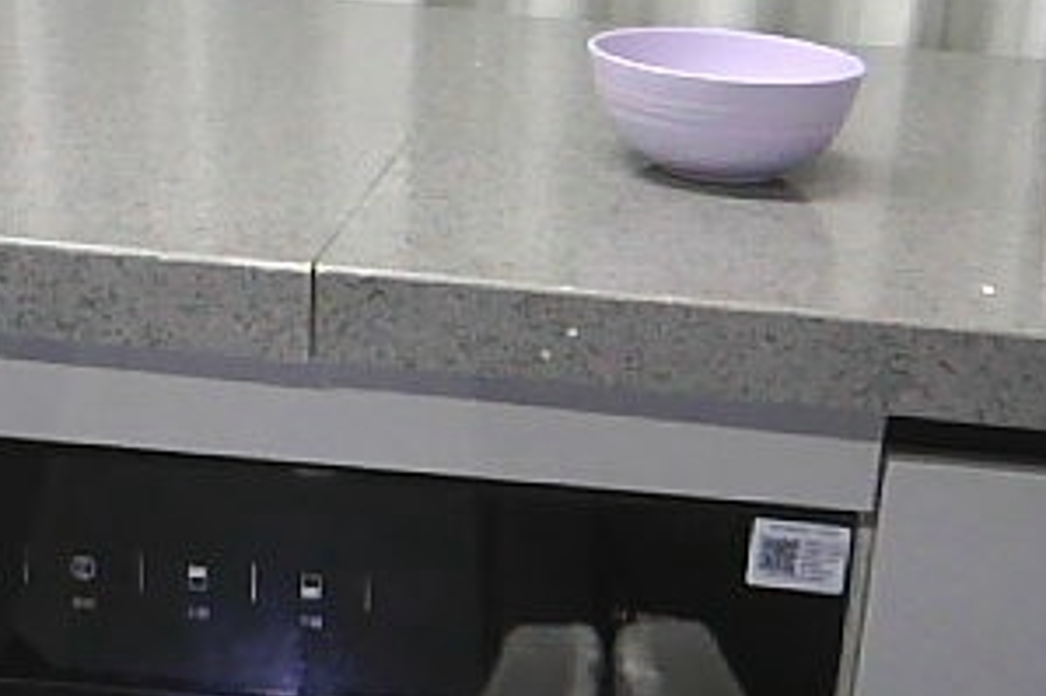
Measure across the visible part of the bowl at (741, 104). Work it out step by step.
Physical size ≈ 11.6 cm
Opposite edges: (603, 104), (851, 104)
Apparent size = 851 - 603 = 248 px
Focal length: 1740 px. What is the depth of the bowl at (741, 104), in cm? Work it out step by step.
Depth = focal length * physical size / apparent size = 1740 * 11.6 / 248 = 81.4 cm
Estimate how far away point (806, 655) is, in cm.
72.3
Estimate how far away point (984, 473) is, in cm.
68.5
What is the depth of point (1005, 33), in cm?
129.1
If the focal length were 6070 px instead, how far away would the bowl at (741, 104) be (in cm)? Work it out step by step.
Depth = focal length * physical size / apparent size = 6070 * 11.6 / 248 = 283.9 cm
